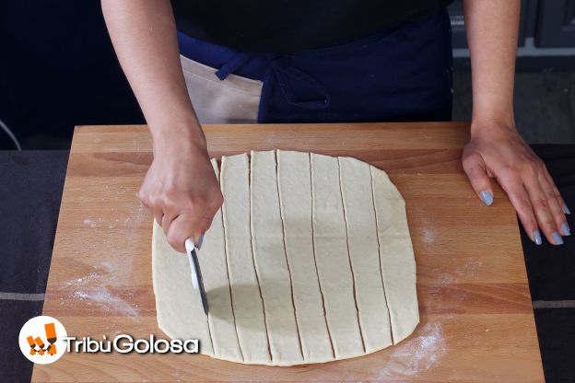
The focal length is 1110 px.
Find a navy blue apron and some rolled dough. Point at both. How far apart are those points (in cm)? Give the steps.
Navy blue apron: at (347, 75), depth ~ 174.0 cm
Rolled dough: at (294, 264), depth ~ 158.5 cm
Difference in the image plane ~ 29.7 cm
Depth difference = 174.0 - 158.5 = 15.5 cm
Straight-line distance = sqrt(difference in the image plane**2 + depth difference**2) = sqrt(29.7**2 + 15.5**2) = 33.5 cm
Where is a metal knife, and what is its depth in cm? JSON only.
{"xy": [195, 272], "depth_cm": 148.8}
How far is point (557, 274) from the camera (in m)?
1.662
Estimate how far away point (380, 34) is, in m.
1.715
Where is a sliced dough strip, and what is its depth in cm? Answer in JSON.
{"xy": [272, 260], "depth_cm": 158.9}
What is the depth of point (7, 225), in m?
1.744
